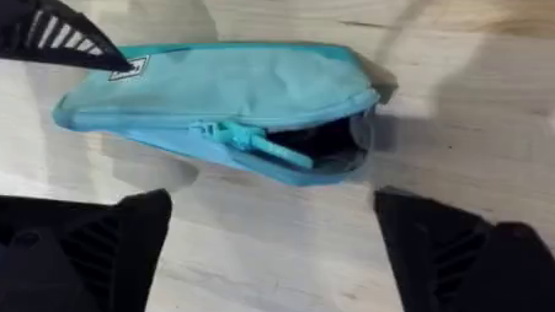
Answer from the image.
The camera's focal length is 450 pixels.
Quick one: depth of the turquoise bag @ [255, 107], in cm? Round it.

26 centimetres

